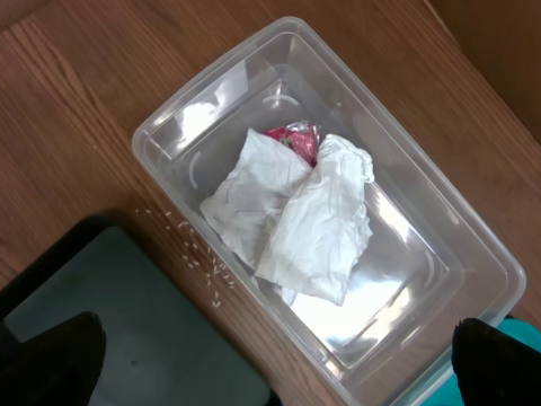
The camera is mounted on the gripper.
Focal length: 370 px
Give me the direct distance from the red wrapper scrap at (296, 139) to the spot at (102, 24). 258 millimetres
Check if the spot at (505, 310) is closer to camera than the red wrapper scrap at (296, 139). Yep
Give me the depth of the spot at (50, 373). 75 millimetres
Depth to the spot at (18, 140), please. 396 millimetres
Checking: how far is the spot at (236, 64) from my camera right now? 318 millimetres
